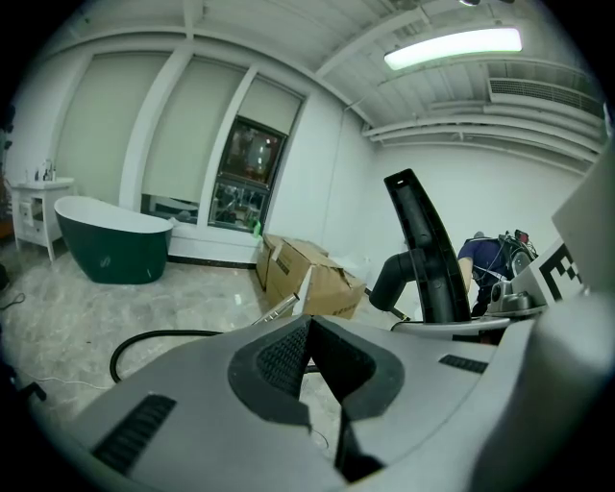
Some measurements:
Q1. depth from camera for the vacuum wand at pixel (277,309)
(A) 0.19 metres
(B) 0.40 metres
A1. (B)

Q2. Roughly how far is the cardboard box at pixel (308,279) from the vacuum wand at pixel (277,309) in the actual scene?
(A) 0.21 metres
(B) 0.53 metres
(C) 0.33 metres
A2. (B)

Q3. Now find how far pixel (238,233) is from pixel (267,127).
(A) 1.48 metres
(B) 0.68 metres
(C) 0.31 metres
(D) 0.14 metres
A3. (A)

